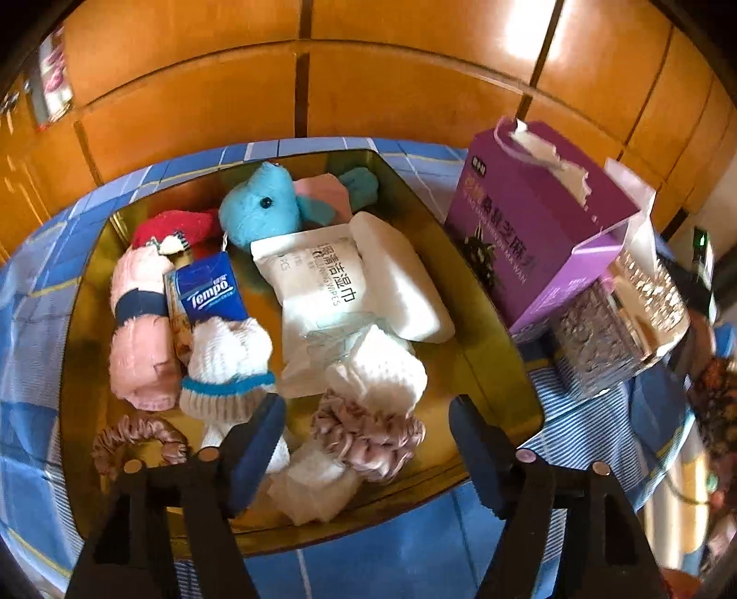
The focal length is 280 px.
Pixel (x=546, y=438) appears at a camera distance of 162mm.
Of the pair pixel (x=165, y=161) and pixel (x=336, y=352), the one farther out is pixel (x=165, y=161).
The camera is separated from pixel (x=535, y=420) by 124mm.
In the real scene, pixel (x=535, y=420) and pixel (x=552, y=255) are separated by 85mm, point to point.
